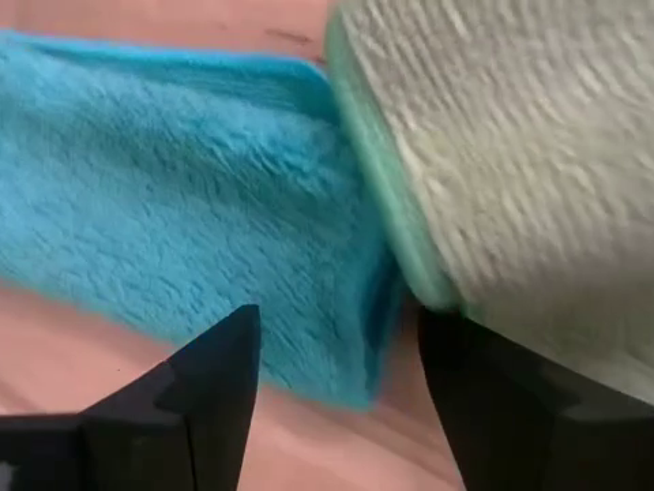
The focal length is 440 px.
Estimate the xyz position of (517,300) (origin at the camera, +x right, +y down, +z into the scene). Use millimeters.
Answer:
(30, 9, 72)

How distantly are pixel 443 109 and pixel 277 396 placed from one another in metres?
0.098

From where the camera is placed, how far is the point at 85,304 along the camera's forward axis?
0.150 m

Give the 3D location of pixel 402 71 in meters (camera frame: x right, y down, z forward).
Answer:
(0.011, -0.026, 0.068)

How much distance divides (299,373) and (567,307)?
70 mm

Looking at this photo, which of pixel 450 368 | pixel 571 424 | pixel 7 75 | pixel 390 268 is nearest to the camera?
pixel 571 424

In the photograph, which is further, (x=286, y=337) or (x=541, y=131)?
(x=286, y=337)

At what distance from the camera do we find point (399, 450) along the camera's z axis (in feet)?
0.399

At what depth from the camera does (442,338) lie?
0.302ft

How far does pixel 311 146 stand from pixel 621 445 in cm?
8.6

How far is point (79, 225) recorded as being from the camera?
0.144 m

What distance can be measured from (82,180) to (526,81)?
0.133 metres

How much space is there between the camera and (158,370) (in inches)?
2.76

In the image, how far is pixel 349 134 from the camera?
0.241 feet

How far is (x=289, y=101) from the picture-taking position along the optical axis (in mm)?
114

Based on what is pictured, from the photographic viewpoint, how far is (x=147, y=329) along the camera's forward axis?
0.142 meters

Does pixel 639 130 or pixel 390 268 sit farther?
pixel 390 268
